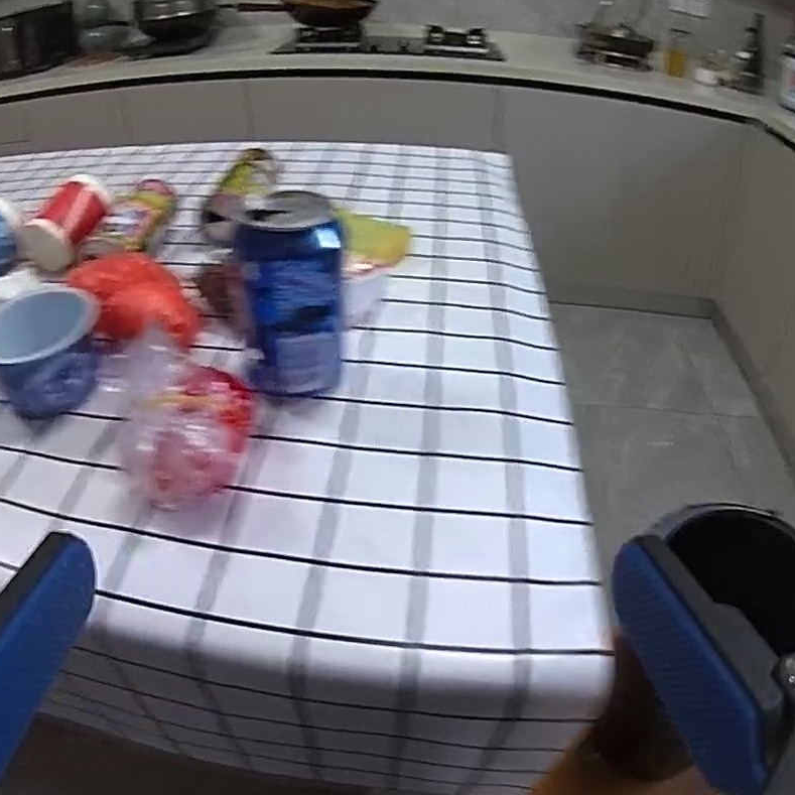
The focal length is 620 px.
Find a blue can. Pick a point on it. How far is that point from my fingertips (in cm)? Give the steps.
Where the fingertips would meet: at (346, 524), depth ~ 13.1 cm
Blue can: at (289, 236), depth ~ 30.3 cm
Forward = object depth - fingertip depth = 30.3 - 13.1 = 17.2 cm
Right of the fingertips ~ -2.9 cm
Down from the fingertips ~ -9.8 cm
Straight-line distance = sqrt(forward**2 + right**2 + down**2) = sqrt(17.2**2 + (-2.9)**2 + (-9.8)**2) = 20.0 cm
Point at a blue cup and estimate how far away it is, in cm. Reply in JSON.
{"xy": [25, 332], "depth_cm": 36.8}
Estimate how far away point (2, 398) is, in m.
0.364
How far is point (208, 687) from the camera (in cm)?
25.0
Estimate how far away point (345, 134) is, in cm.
179.8
